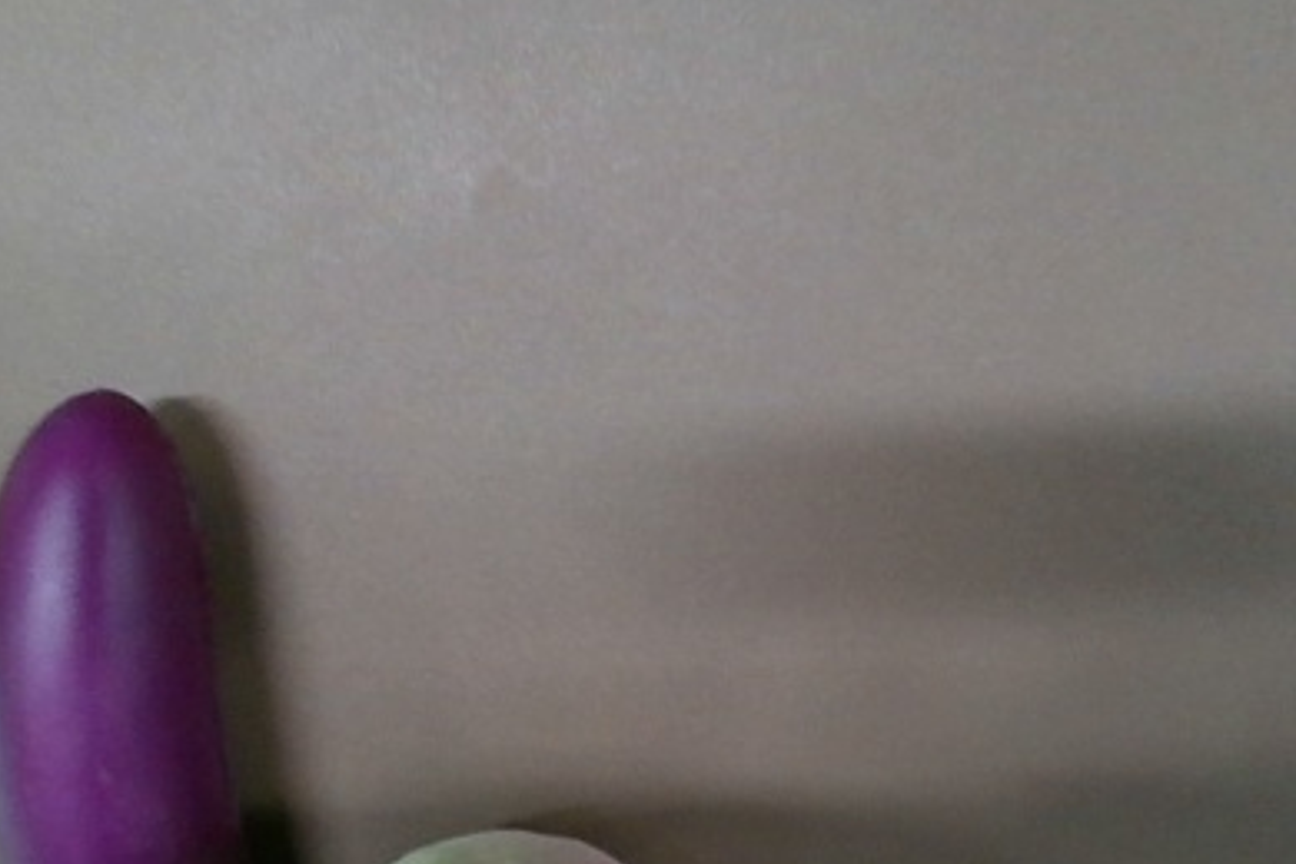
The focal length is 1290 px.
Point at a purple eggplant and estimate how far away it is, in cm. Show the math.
Position in the image: (98, 699)
Edge pixels: (2, 854), (236, 807)
Span in pixels = √((236 - 2)² + (854 - 807)²) = 239 px
Real span ≈ 3.8 cm
Distance = focal length · real span / span in pixels = 1290 · 3.8 / 239 = 20.5 cm
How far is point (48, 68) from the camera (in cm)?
23.4
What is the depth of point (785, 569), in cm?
21.7
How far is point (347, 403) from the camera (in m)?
0.230
